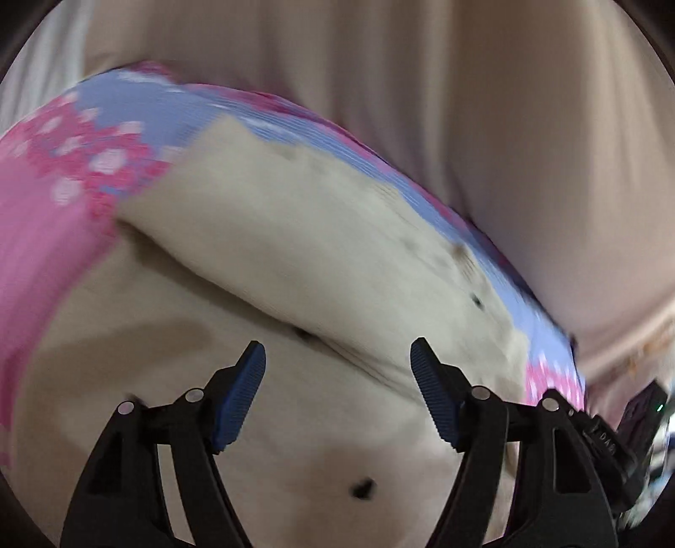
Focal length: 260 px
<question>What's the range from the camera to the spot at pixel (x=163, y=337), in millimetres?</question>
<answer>143mm</answer>
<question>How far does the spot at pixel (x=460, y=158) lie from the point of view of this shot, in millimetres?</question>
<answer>386mm</answer>
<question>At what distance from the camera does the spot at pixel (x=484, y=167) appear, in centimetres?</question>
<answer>36.4cm</answer>
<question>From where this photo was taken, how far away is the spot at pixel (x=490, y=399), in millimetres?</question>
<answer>71mm</answer>
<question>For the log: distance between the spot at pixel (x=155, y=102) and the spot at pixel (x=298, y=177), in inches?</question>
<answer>10.5in</answer>
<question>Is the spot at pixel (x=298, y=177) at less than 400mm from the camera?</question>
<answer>yes</answer>
